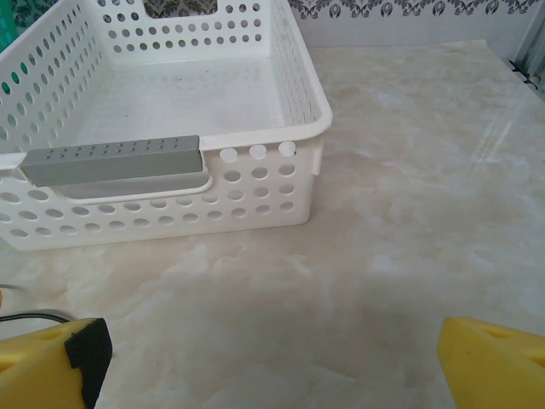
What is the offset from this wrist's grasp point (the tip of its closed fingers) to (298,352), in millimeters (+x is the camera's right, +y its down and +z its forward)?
(12, 37, 75)

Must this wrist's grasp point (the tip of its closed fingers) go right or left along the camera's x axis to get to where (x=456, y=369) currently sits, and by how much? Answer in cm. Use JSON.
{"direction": "right", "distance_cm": 4.7}

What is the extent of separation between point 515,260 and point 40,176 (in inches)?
10.31

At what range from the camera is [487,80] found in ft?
1.147

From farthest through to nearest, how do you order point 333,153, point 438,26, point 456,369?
point 438,26
point 333,153
point 456,369

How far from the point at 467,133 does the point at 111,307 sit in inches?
11.95

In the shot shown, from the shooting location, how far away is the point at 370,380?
0.158m

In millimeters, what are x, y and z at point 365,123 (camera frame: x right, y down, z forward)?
(84, -76, 302)

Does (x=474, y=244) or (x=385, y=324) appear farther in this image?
(x=474, y=244)

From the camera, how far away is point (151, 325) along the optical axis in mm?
180

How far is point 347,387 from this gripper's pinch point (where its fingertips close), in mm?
87

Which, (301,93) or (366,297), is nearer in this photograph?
(366,297)

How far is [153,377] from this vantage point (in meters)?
0.163

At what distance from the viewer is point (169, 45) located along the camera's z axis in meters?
0.383

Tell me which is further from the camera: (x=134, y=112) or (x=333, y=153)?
(x=134, y=112)

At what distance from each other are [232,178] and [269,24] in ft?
0.904

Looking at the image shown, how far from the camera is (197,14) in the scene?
1.200 ft

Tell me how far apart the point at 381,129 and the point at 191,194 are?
19.1cm

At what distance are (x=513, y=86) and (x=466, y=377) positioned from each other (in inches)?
14.38

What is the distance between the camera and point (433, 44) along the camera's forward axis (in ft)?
1.349

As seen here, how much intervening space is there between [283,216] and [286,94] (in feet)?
0.416

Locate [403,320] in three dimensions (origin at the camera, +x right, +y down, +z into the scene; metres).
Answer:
(0.069, 0.060, 0.177)

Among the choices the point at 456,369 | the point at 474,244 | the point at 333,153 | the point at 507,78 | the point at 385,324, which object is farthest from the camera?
the point at 507,78

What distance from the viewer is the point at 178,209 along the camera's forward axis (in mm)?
191

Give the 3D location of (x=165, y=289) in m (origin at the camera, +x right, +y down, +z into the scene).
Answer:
(-0.063, 0.047, 0.195)

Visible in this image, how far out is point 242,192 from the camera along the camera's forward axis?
183 millimetres

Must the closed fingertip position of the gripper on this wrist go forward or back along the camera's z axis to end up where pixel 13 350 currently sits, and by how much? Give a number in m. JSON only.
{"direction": "back", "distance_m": 0.020}
